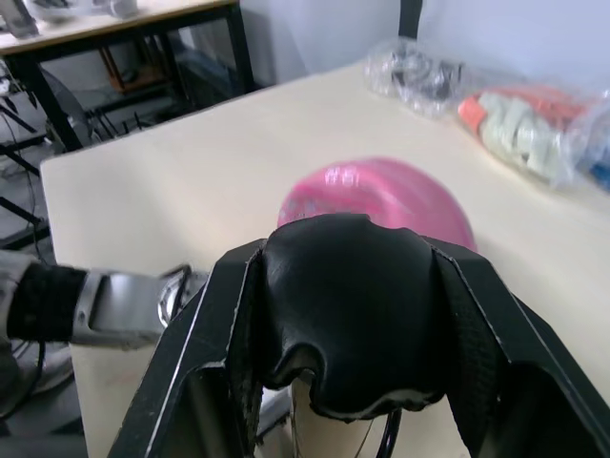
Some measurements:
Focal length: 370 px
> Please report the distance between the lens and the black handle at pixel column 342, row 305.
around 6.7 cm
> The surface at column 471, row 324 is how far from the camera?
around 6.5 cm
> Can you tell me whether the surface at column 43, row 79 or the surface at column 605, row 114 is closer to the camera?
the surface at column 605, row 114
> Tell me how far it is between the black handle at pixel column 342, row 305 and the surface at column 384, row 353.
around 1.1 cm
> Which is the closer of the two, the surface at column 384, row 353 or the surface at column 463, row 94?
the surface at column 384, row 353
